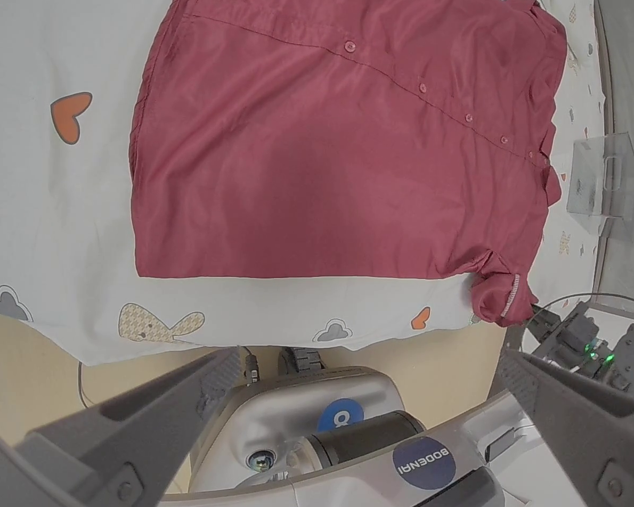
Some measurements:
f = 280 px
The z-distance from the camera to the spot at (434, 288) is 14 in.
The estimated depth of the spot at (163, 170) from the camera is 8 in.
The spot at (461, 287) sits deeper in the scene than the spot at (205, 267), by 6 in.
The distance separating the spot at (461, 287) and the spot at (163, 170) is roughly 16 in.
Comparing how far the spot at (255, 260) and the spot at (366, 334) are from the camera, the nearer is the spot at (255, 260).
